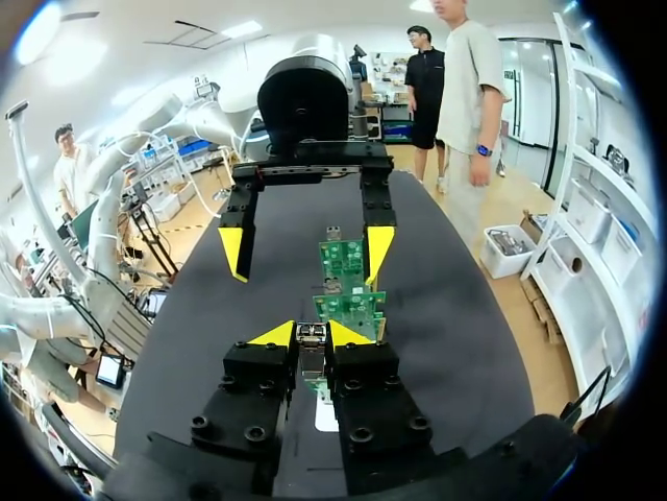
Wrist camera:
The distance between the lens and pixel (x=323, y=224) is 537 millimeters.
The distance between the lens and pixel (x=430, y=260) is 389 millimeters.
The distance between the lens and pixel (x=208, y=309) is 379 millimeters.
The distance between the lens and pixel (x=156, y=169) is 2371 millimeters.
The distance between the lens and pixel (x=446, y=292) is 326 millimeters.
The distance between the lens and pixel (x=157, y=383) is 250 millimeters.
